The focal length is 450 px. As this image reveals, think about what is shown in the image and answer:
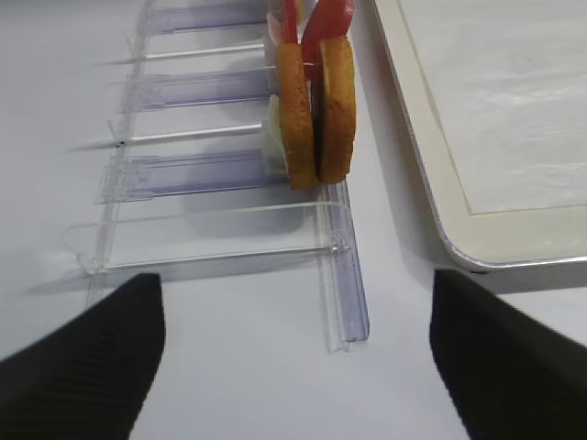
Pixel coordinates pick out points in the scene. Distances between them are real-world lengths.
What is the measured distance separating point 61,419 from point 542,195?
13.15 inches

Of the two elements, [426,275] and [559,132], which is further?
[559,132]

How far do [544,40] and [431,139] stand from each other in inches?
6.53

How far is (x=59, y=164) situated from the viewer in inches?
14.58

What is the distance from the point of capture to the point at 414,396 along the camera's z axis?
0.844ft

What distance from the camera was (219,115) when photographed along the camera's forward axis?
392 millimetres

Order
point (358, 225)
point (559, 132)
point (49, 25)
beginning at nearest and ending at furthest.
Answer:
point (358, 225) → point (559, 132) → point (49, 25)

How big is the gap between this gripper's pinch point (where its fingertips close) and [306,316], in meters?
0.17

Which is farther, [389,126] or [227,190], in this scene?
[389,126]

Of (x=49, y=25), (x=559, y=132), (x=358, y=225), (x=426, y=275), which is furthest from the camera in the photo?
(x=49, y=25)

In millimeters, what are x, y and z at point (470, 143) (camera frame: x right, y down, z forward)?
(139, -44, 355)

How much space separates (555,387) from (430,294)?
231 mm

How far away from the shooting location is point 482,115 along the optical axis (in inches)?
14.61

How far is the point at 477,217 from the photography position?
0.32 m

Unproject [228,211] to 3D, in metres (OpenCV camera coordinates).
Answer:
(-0.049, 0.009, 0.335)

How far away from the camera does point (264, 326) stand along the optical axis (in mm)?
285

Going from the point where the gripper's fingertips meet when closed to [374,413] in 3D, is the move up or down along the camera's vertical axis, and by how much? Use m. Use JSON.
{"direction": "down", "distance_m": 0.092}

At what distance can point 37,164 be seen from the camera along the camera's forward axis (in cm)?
37.2

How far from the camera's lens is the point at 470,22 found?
0.44 metres

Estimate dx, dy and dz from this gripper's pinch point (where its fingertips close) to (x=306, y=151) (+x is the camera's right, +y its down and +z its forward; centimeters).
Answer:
(0.7, -5.7, 15.4)

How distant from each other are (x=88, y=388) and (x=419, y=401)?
220mm

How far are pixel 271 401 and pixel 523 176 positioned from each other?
0.782 feet

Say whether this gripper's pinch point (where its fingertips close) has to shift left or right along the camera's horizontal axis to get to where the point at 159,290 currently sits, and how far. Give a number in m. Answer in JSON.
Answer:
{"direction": "left", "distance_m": 0.037}

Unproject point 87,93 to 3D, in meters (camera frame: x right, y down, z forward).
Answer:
(-0.191, -0.098, 0.417)

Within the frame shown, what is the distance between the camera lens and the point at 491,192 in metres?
0.33

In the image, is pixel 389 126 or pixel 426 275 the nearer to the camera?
pixel 426 275

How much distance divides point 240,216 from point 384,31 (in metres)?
0.22
